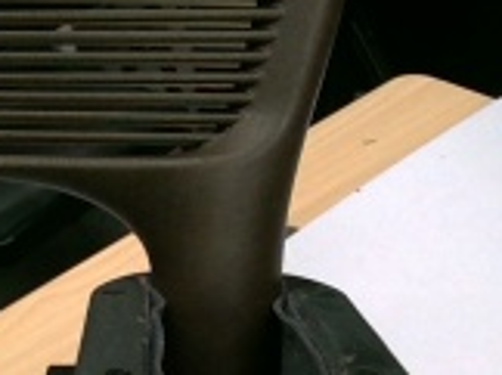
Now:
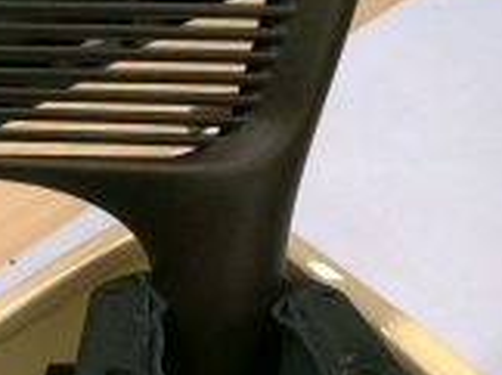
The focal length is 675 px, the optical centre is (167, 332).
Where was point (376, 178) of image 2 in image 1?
[392, 298]
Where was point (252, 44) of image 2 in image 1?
moved
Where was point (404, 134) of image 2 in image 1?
[415, 262]
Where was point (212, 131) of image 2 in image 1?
moved
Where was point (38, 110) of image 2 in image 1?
moved
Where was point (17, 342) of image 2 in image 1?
out of view
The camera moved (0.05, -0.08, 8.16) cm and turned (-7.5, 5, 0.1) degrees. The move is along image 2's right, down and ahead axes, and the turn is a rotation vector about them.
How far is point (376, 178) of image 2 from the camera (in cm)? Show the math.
Match in image 1: (392, 298)
Lens distortion: small
Without the rotation = (392, 298) rotated by (7.5, -5, -0.1) degrees = (331, 210)
Shift in x = 331 - 376 = -45 px
Pixels from centre = 331 - 167 = 164 px
Depth = (focal length * move right - pixels from centre * move ahead) / shift = (675 * 0.05 - 164 * 8.16) / (-45) = (33.75 - 1338.24) / (-45) = -1304.49 / (-45) = 29.0 cm
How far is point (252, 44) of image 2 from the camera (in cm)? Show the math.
Match in image 1: it moved, so can't triangulate
Estimated depth ~ 9.4 cm
